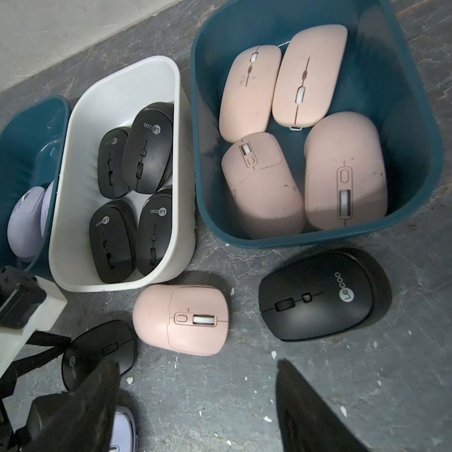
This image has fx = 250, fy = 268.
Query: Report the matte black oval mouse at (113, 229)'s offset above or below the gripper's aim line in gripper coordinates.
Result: Down by 4.7cm
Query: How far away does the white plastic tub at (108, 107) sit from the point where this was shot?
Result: 34.3cm
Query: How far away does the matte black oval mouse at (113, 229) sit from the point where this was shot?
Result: 29.5cm
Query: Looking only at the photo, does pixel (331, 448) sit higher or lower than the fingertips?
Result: Lower
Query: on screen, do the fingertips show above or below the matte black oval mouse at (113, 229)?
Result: Below
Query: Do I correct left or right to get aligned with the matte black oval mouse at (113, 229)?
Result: Left
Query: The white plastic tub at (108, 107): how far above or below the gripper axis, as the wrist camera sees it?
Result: Up by 6.9cm
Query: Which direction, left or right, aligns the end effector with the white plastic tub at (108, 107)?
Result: Left
